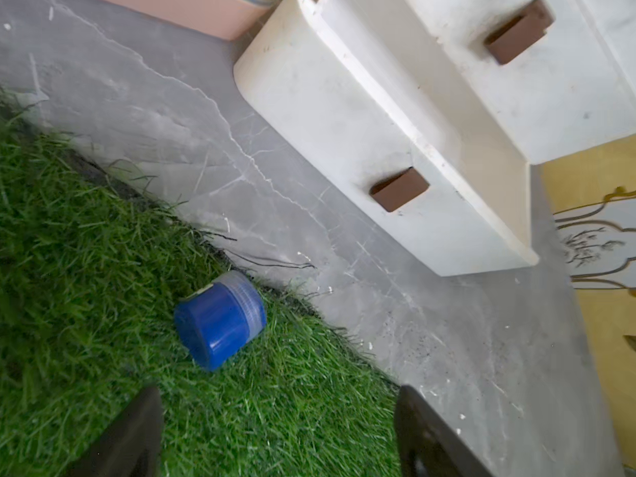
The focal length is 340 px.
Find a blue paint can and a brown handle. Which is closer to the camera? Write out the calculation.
Blue paint can: at (221, 316), depth ≈ 15.5 cm
Brown handle: at (523, 29), depth ≈ 22.4 cm
Comparison: 15.5 < 22.4
Answer: blue paint can
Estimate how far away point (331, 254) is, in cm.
25.7
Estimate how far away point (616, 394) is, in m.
0.529
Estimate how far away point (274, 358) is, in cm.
19.5
